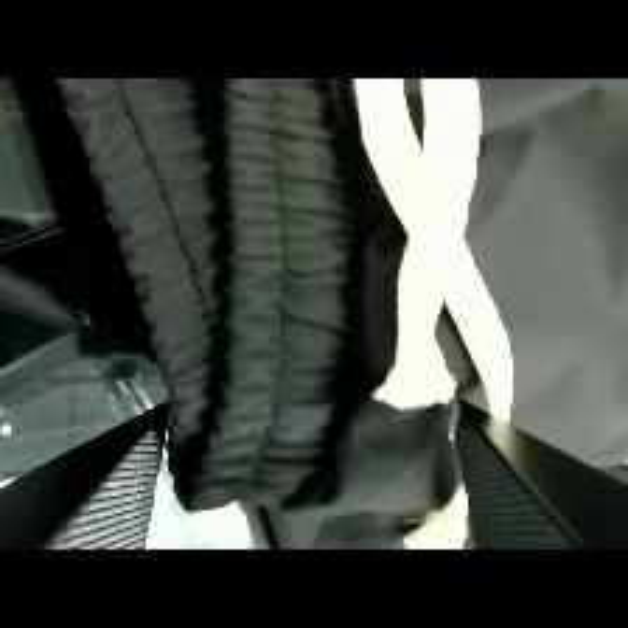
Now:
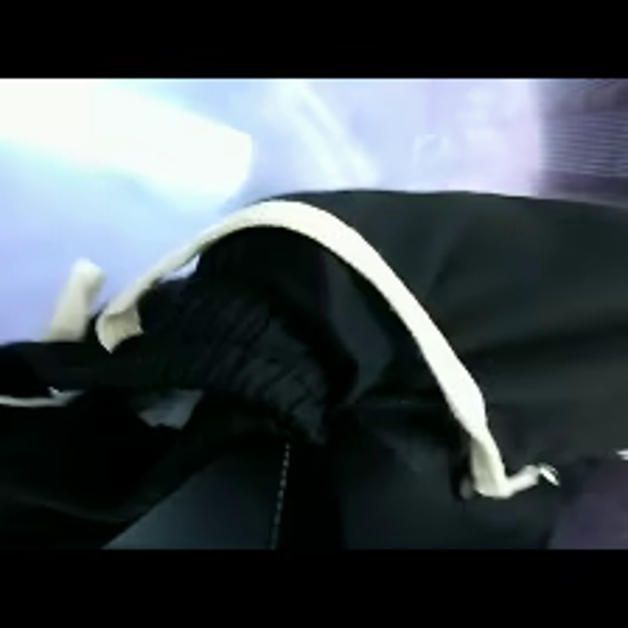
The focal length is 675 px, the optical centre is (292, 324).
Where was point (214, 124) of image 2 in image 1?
out of view
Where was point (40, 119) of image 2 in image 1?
out of view
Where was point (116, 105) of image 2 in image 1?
out of view
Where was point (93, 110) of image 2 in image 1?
out of view
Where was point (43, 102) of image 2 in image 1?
out of view
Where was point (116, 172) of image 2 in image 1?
out of view
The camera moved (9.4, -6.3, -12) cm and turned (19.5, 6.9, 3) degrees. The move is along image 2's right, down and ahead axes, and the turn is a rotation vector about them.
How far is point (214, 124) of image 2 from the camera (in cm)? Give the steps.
Match in image 1: out of view, so can't triangulate
Depth by eye ≈ 34.3 cm
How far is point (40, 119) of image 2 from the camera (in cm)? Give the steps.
Match in image 1: out of view, so can't triangulate
Depth by eye ≈ 29.2 cm
